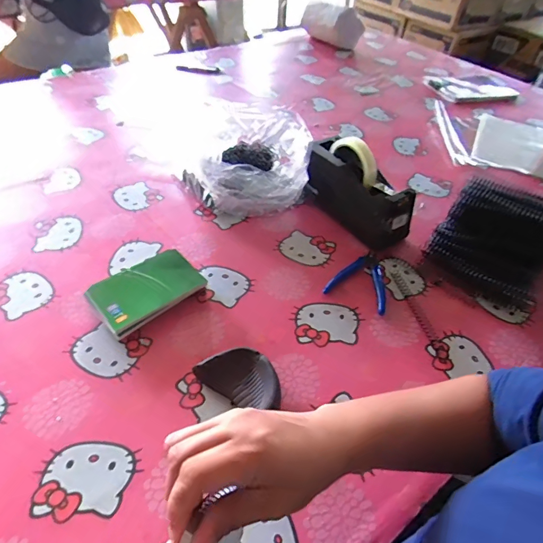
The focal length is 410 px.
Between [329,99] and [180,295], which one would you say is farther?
[329,99]

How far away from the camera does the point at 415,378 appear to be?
0.49m

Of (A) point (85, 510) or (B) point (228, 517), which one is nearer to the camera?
(B) point (228, 517)

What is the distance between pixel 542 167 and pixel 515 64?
172.3 cm

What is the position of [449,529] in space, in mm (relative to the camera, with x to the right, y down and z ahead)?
(112, 163, 260)

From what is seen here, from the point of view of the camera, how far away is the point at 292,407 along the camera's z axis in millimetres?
463

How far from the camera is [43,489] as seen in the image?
0.38 meters

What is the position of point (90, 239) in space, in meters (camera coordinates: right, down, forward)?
(-0.276, -0.049, 0.629)

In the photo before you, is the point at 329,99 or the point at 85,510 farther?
the point at 329,99

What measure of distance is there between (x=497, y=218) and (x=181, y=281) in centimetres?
47.4

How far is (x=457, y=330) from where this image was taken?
550mm

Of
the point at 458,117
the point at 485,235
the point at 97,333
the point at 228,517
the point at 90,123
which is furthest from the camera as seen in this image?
the point at 458,117

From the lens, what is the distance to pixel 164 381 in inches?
18.56

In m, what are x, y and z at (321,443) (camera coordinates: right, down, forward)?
(0.031, 0.107, 0.257)

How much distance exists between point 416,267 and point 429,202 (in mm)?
187

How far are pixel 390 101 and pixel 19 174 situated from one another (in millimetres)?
855

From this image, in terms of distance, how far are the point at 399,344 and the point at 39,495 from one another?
1.385 ft

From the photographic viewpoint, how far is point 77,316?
20.68 inches

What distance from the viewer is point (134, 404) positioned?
449 mm

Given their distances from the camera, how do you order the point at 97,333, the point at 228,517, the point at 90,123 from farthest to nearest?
the point at 90,123, the point at 97,333, the point at 228,517

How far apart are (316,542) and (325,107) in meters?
0.94

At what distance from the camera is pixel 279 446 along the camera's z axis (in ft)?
0.77

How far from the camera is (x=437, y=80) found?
1.16m
